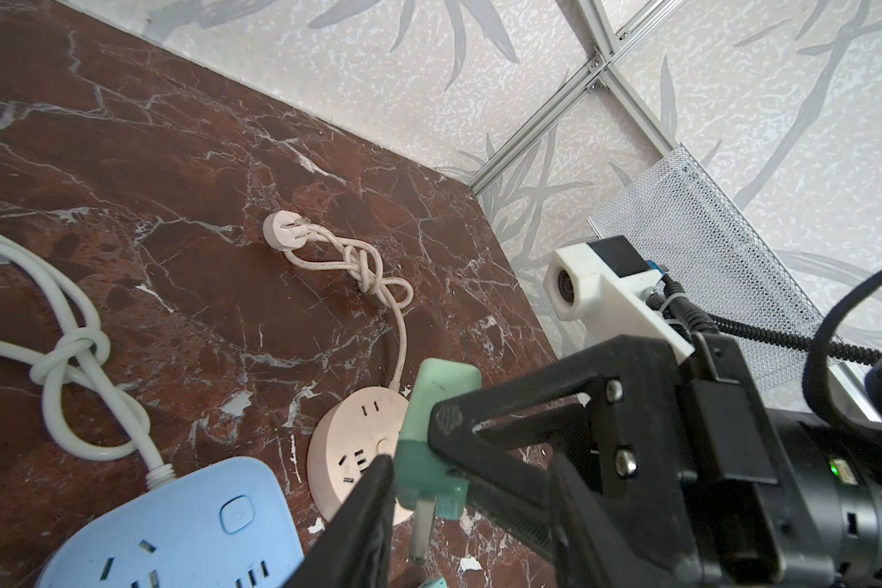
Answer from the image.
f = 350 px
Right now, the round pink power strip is 214 mm from the gripper tips.
